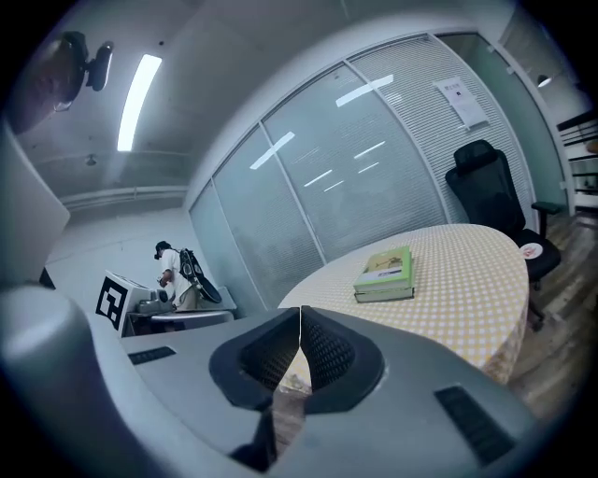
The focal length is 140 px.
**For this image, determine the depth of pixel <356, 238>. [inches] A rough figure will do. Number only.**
44

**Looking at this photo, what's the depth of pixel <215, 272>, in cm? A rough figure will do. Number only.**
226

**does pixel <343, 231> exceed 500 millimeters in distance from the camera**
yes

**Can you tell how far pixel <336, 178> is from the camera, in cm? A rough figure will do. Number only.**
109

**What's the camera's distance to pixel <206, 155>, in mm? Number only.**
1772

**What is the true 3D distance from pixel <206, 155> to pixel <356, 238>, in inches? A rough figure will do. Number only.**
95

